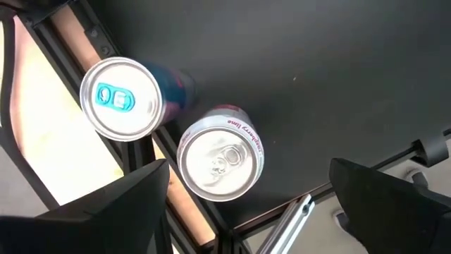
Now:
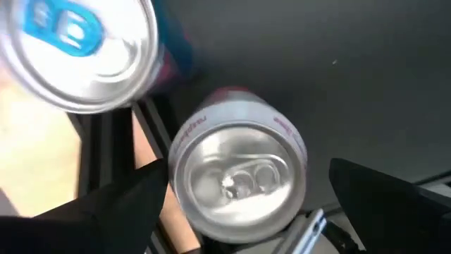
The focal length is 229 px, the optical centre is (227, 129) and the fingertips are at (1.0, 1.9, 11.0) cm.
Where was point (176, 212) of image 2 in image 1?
[192, 209]
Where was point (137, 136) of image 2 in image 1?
[156, 151]
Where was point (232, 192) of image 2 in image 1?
[216, 170]
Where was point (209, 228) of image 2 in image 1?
[204, 195]
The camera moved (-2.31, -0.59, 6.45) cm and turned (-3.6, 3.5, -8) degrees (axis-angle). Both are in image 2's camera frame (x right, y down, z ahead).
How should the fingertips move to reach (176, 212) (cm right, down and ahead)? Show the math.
Match in image 1: (192, 209)
Lens distortion: small
With the camera's turn undone = (192, 209) rotated by (3.6, -3.5, 8) degrees = (169, 188)
Parallax in y = 188 − 212 = -24 px
Pixels from centre = 188 − 129 = 59 px
Depth = (focal length × move down − pixels from centre × move ahead) ÷ parallax = (229 × (-0.59) − 59 × 6.45) ÷ (-24) = (-135.11 − 380.55) ÷ (-24) = -515.66 ÷ (-24) = 21.5 cm
Right of the camera = (x − centre x) × depth ÷ focal length = (176 − 227) × 21.5 ÷ 229 = -4.8 cm
Down from the camera = (y − centre y) × depth ÷ focal length = (212 − 129) × 21.5 ÷ 229 = 7.8 cm
From the fingertips = (right, down, depth) − fingertips = (-4.8, 7.8, 21.5) − (1.0, 1.9, 11.0) = (-5.8, 5.9, 10.5) cm
Between the fingers? no
